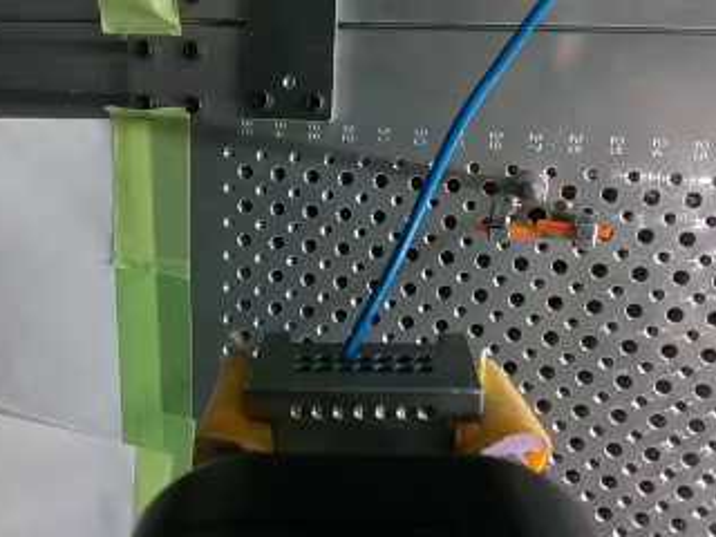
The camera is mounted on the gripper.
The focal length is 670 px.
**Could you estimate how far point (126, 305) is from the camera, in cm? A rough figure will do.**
~42 centimeters

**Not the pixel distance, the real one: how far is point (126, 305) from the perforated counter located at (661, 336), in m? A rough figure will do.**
~0.31 meters

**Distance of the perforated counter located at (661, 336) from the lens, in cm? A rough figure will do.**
~36 centimeters

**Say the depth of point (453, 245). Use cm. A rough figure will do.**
~37 centimeters

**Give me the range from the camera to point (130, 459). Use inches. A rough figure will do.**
~18 inches

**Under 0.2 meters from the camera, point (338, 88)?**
no

